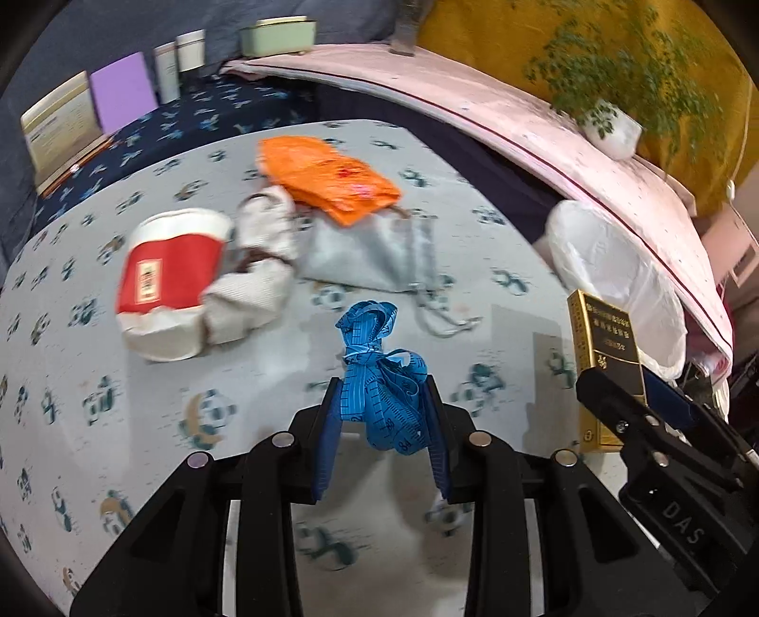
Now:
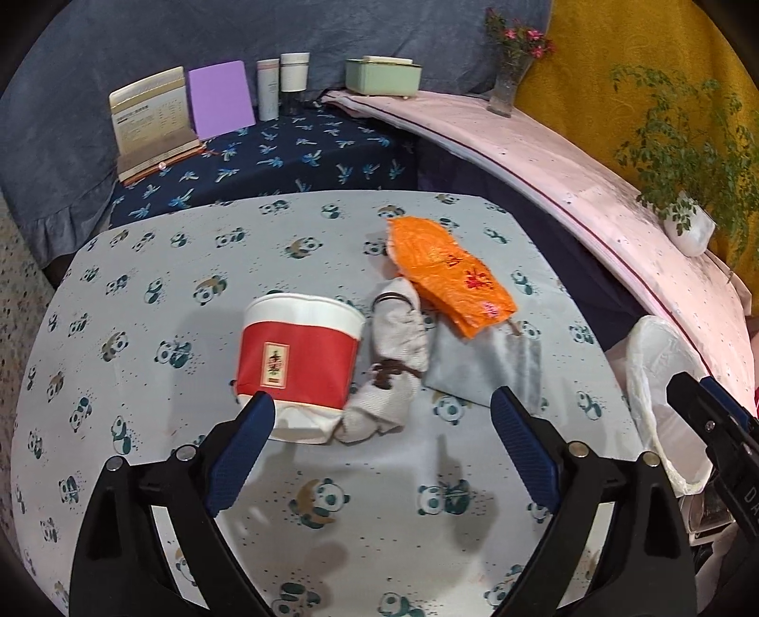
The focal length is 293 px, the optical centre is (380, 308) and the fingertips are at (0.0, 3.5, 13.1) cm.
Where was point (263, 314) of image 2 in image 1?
[138, 240]
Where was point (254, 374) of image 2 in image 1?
[131, 294]
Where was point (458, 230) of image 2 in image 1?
[342, 146]
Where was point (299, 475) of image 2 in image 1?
[183, 392]
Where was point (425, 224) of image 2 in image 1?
[300, 139]
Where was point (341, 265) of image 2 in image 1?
[223, 193]
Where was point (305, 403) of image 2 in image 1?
[174, 308]
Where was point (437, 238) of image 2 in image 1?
[313, 149]
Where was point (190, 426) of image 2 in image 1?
[96, 372]
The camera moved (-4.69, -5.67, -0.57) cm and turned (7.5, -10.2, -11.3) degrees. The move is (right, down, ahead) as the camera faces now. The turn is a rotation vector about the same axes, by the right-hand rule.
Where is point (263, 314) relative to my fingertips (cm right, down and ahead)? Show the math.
In image 1: (138, 240)
Lens distortion: too large to triangulate
Depth by eye: about 17.6 cm
Right of the camera: about -7.5 cm
Down from the camera: about 0.4 cm
From the fingertips = (right, down, depth) - fingertips = (-7.5, 0.4, 17.6) - (0.0, 3.5, 13.1) = (-7.5, -3.1, 4.5) cm
Between the fingers? no
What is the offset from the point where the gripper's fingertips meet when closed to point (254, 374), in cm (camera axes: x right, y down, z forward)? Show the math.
In image 1: (131, 294)
Lens distortion: too large to triangulate
Depth by eye: about 16.0 cm
Right of the camera: about -7.5 cm
Down from the camera: about 4.0 cm
From the fingertips = (right, down, depth) - fingertips = (-7.5, 4.0, 16.0) - (0.0, 3.5, 13.1) = (-7.5, 0.5, 2.9) cm
Between the fingers? no
